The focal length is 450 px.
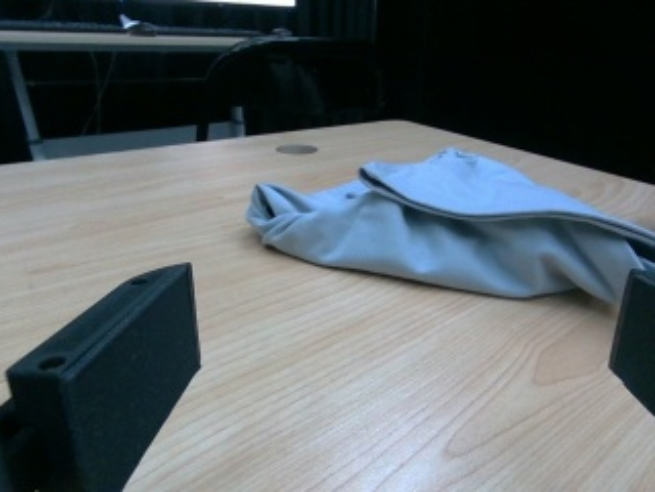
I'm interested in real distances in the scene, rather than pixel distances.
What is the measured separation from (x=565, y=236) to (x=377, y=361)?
0.12 m

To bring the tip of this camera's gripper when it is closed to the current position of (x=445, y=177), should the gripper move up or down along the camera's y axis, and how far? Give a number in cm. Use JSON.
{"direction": "up", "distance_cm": 5.2}

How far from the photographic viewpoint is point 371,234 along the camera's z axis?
262mm

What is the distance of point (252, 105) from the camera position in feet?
3.04

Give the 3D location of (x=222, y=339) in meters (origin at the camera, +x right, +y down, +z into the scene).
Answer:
(-0.049, 0.043, 0.210)

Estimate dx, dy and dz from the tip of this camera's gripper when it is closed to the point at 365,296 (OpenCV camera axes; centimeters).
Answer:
(0.4, 2.0, 13.2)

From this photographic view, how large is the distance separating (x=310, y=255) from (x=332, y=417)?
0.401ft

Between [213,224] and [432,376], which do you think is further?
[213,224]

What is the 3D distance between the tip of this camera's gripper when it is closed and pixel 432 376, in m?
0.09

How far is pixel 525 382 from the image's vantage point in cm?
18.4

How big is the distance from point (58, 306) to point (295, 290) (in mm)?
120

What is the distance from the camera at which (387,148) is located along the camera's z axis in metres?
0.54

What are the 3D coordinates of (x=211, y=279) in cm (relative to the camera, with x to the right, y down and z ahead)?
(-6.5, 1.9, 25.9)

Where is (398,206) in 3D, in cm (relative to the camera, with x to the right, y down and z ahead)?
(4.3, -2.4, 26.5)

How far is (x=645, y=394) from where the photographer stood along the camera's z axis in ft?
0.25

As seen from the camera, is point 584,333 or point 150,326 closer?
point 150,326

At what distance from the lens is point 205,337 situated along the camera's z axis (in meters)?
0.21

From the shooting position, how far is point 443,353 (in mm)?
201

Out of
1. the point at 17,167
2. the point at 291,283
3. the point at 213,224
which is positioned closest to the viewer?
the point at 291,283

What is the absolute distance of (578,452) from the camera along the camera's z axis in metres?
0.15

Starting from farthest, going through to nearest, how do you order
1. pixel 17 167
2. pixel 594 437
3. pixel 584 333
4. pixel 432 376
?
1. pixel 17 167
2. pixel 584 333
3. pixel 432 376
4. pixel 594 437

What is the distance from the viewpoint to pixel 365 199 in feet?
0.89

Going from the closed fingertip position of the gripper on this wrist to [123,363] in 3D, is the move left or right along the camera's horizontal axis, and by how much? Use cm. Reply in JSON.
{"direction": "left", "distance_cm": 4.9}

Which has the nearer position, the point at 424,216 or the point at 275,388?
the point at 275,388

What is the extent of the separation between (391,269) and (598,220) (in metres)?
0.11

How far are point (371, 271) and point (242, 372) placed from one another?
106 millimetres

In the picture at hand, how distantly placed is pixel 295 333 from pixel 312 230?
7.6 cm
